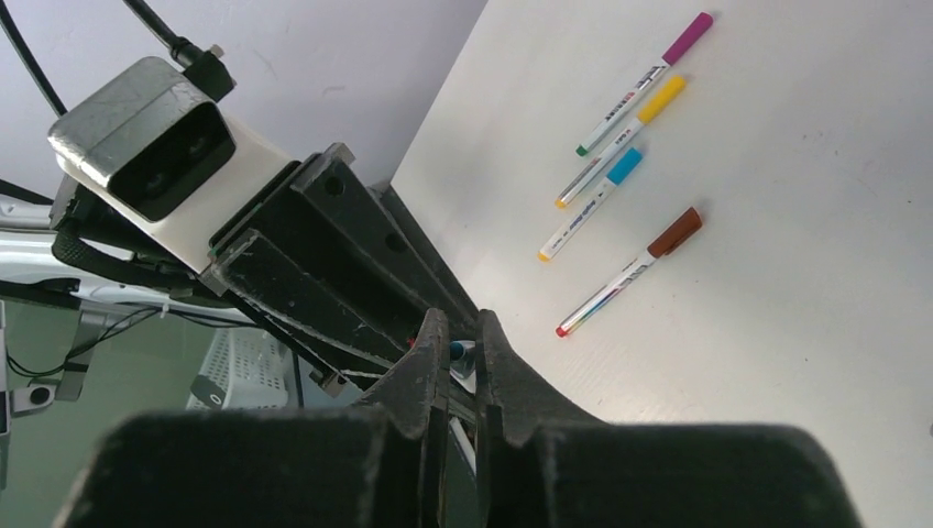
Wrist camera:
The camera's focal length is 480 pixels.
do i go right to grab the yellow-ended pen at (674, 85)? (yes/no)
Yes.

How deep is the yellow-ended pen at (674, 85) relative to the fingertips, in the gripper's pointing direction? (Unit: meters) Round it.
0.26 m more.

